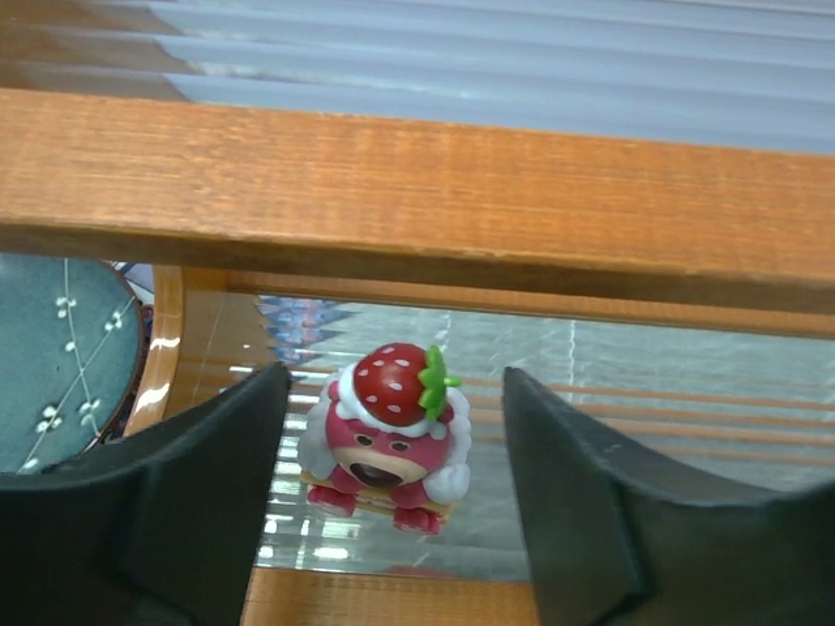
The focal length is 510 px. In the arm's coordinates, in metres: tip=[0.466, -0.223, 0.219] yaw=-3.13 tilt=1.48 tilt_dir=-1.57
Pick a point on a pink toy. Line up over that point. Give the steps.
Pink toy: pixel (384, 446)
Where the gripper would land: (395, 376)
Gap right in the picture ≈ -0.002 m
Gap up in the picture ≈ -0.022 m
Picture right, in the arm's axes = (cos(yaw), sin(yaw)) = (cos(-3.13), sin(-3.13)) = (-1.000, -0.012)
Picture up, in the arm's axes = (-sin(yaw), cos(yaw)) = (0.012, -1.000)
Move = gap right × picture right + gap up × picture up = -0.002 × (-1.000, -0.012) + (-0.022) × (0.012, -1.000) = (0.002, 0.022) m
New position = tip + move = (0.466, -0.223) + (0.002, 0.022) = (0.468, -0.201) m
Length of the move = √(0.002² + 0.022²) = 0.022 m
Lined up before moving (within 0.02 m)? 0.022 ≥ 0.02, so no
